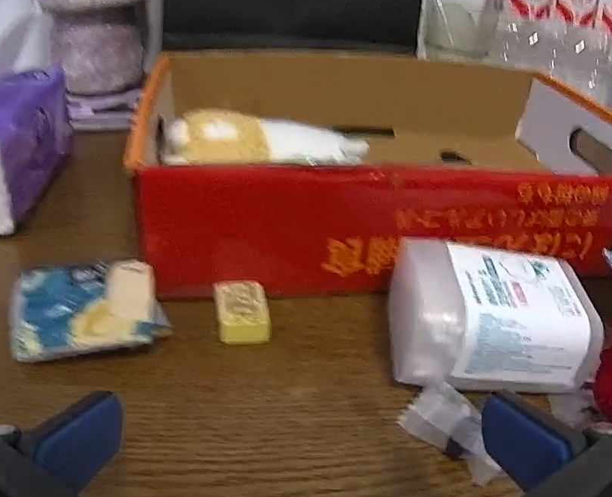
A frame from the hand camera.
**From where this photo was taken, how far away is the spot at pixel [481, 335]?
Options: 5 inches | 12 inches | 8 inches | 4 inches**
8 inches

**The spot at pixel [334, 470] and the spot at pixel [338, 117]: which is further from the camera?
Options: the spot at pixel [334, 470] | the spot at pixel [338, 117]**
the spot at pixel [338, 117]

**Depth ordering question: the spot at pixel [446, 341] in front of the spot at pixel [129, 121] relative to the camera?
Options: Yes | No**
Yes

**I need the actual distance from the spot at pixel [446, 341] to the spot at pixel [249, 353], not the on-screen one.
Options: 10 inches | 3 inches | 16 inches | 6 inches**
3 inches

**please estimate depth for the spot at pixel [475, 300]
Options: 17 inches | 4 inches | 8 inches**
8 inches

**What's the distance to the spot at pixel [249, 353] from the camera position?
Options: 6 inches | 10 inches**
10 inches

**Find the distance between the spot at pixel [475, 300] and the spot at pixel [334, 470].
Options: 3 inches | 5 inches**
3 inches

